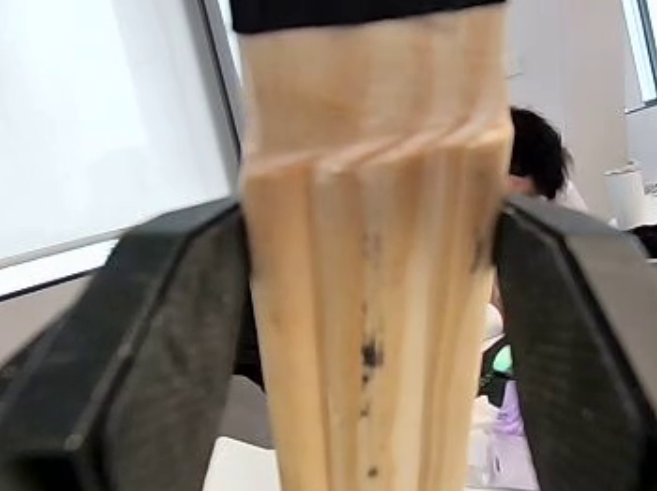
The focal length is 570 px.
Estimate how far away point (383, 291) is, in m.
0.096
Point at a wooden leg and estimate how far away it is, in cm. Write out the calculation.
Pixel: (376, 332)
Edges: (250, 245), (490, 245)
Size in the image = 490 - 250 = 240 px
Physical size: about 4.0 cm
Distance from the camera = focal length * physical size / size in the image = 570 * 4.0 / 240 = 9.5 cm
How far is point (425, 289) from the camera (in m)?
0.096
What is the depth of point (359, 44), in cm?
8.4
